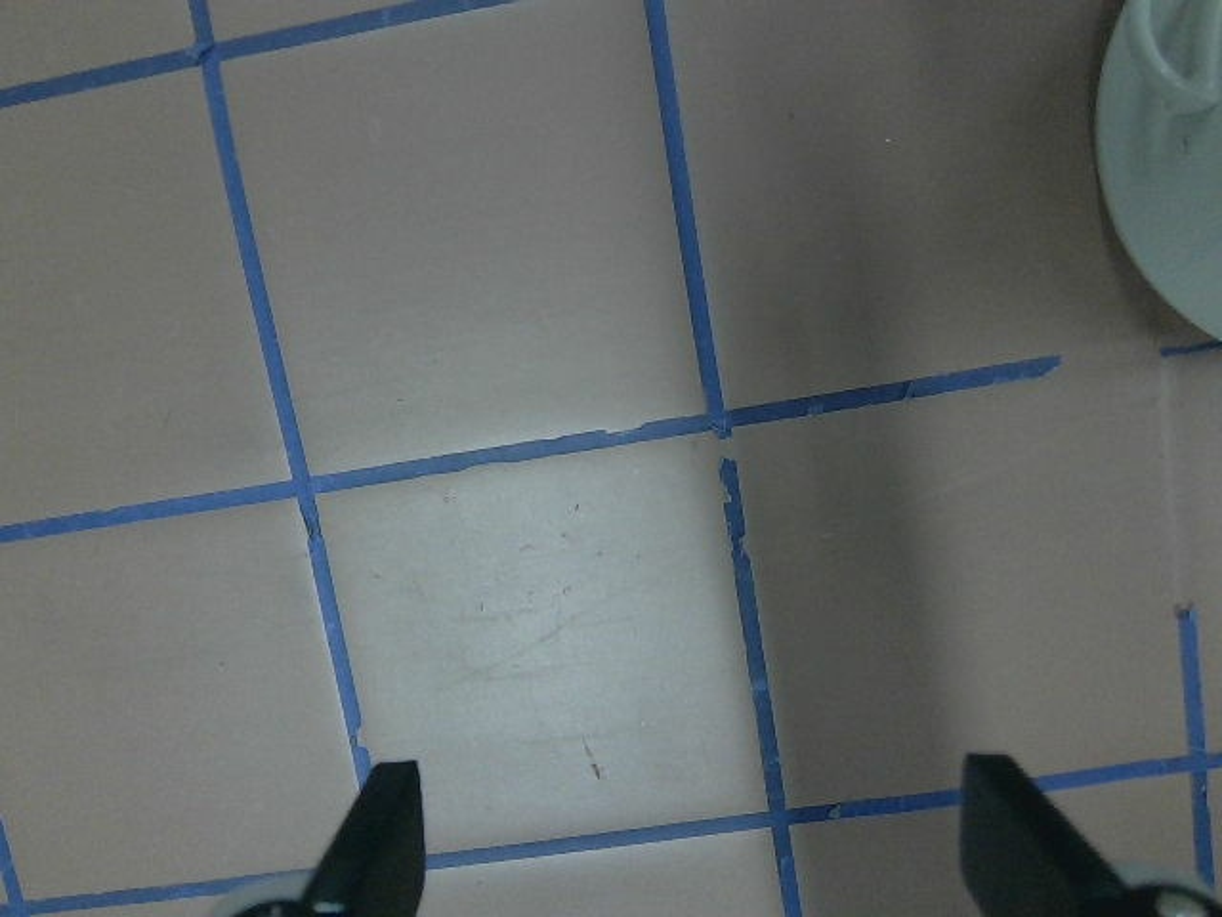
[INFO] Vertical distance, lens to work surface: 48.9 cm.
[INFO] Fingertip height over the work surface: 33.9 cm.
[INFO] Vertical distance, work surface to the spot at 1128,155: 1.9 cm.
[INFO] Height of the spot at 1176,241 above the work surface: 2.3 cm.
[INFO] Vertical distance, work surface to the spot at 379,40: 0.0 cm.
